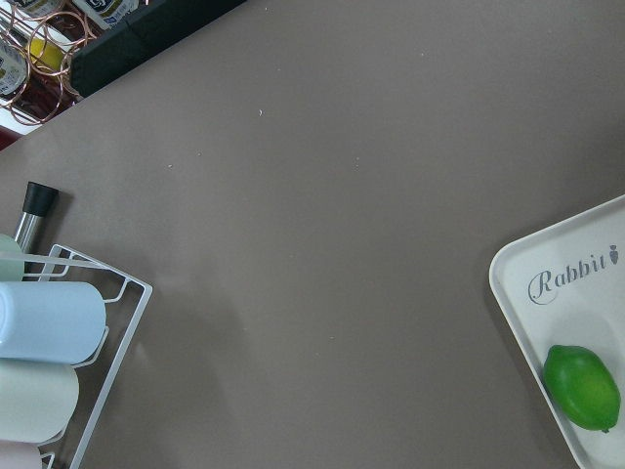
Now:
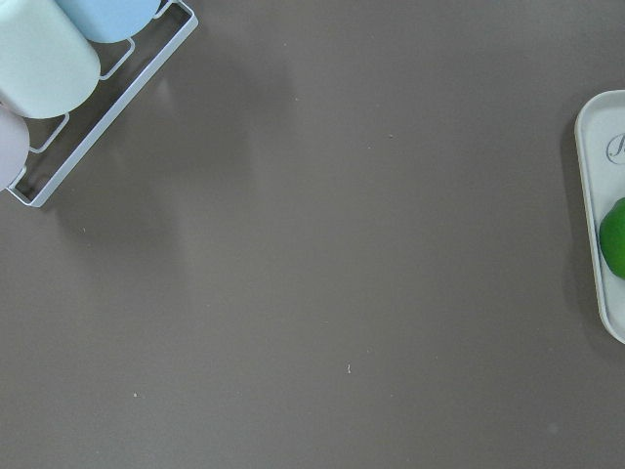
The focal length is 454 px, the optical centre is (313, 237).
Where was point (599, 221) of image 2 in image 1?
[544, 364]
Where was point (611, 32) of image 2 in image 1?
[496, 182]
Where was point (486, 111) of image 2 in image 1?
[407, 290]
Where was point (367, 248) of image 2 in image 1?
[342, 446]
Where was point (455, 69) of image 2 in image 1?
[368, 261]
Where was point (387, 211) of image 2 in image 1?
[348, 407]
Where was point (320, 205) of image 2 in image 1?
[290, 417]
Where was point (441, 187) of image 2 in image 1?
[389, 371]
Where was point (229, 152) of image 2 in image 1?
[204, 391]
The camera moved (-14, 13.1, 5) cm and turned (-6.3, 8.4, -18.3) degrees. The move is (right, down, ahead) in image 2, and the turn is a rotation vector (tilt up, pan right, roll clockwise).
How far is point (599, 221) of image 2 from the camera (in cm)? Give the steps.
Match in image 1: (544, 364)
Lens distortion: small
With the camera's turn undone = (544, 364) rotated by (6.3, -8.4, 18.3) degrees = (422, 357)
Disparity in x = 422 − 599 = -177 px
Pixels from centre = 422 − 313 = 109 px
Depth = (focal length × move right − pixels from centre × move ahead) ÷ disparity = (454 × (-14) − 109 × 5) ÷ (-177) = (-6356 − 545) ÷ (-177) = -6901 ÷ (-177) = 39.0 cm
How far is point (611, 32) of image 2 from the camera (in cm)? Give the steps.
Match in image 1: (496, 182)
Lens distortion: small
With the camera's turn undone = (496, 182) rotated by (6.3, -8.4, 18.3) degrees = (440, 184)
Disparity in x = 440 − 611 = -171 px
Pixels from centre = 440 − 313 = 127 px
Depth = (focal length × move right − pixels from centre × move ahead) ÷ disparity = (454 × (-14) − 127 × 5) ÷ (-171) = (-6356 − 635) ÷ (-171) = -6991 ÷ (-171) = 40.9 cm
